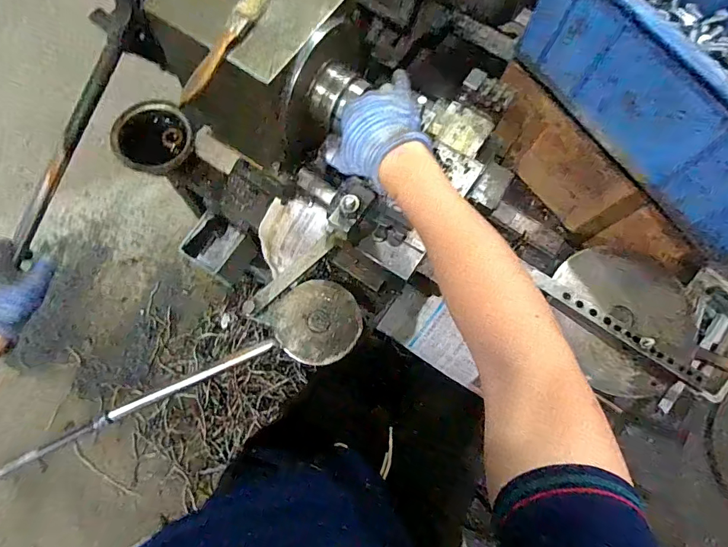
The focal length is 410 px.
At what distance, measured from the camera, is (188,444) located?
1203 millimetres

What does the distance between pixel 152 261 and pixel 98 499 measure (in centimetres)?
77.8

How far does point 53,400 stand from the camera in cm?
123.1

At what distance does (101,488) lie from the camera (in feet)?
3.782

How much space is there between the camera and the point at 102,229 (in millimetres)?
1447

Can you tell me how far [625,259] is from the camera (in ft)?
1.754

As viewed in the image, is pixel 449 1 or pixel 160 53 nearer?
pixel 160 53

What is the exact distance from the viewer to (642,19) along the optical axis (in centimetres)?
45.1

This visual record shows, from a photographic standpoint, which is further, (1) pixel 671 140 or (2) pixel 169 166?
(2) pixel 169 166

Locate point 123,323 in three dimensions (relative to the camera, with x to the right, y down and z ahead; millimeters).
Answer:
(-830, 174, 1336)

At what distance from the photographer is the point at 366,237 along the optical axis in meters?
0.476

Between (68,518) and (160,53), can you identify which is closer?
(160,53)

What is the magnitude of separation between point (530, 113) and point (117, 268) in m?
1.357

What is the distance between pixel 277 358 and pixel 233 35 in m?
0.942

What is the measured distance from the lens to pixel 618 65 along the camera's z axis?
497 mm

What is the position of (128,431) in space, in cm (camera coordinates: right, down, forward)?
(-73.3, 49.1, 118.7)

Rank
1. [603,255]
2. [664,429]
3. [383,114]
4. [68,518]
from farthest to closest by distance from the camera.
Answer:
[68,518], [664,429], [603,255], [383,114]

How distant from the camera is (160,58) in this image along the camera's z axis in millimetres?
546

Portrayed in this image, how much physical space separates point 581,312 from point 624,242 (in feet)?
0.596

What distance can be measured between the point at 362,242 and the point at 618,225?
397mm

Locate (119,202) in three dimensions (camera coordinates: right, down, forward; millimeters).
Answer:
(-912, -260, 1468)

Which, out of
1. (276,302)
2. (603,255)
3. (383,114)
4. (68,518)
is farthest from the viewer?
(68,518)

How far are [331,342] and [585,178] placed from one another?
447 millimetres
